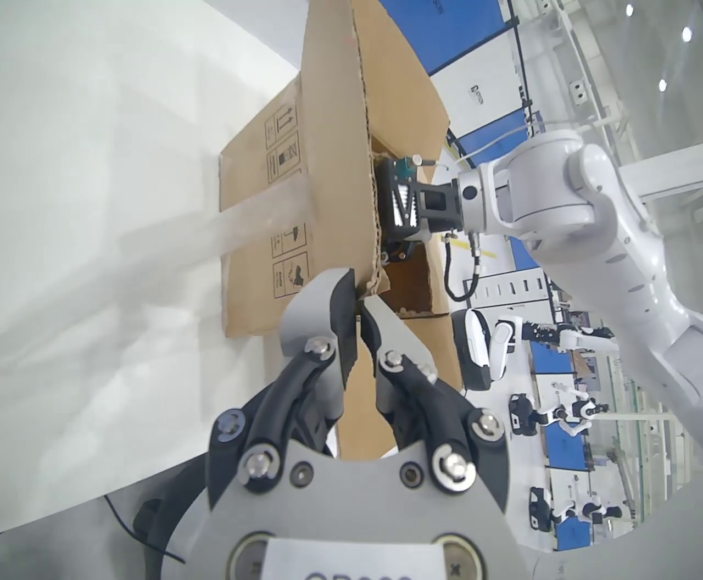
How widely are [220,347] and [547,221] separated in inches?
14.80

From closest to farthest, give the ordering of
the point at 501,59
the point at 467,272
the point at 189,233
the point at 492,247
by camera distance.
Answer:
the point at 189,233 → the point at 501,59 → the point at 467,272 → the point at 492,247

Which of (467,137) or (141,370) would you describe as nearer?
(141,370)

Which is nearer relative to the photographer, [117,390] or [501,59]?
[117,390]

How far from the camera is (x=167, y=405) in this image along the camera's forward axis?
25.0 centimetres

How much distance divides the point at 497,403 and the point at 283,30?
4.584m

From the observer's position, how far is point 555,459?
545.0 centimetres

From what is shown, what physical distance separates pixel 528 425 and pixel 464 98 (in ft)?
15.901

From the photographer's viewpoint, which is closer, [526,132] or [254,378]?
[254,378]

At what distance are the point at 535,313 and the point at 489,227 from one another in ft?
9.914

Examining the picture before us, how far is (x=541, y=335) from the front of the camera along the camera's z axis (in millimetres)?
2032

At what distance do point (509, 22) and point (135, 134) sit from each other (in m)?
3.290

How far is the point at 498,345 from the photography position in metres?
2.192

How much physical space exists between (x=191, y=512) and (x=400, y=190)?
2.357 feet

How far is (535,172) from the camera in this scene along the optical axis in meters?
0.255

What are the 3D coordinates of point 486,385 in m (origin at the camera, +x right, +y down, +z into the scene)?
(1.068, 0.804, 2.172)

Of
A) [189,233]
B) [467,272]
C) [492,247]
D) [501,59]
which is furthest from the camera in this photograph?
[492,247]

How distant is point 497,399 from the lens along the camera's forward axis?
375.2 cm

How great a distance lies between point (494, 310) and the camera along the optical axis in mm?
3012

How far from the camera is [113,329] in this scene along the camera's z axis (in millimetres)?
227

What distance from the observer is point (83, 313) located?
0.696 ft

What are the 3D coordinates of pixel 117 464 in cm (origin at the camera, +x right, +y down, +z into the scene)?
(-21.1, 15.2, 21.1)

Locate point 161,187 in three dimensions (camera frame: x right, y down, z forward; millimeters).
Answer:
(-216, -112, 276)
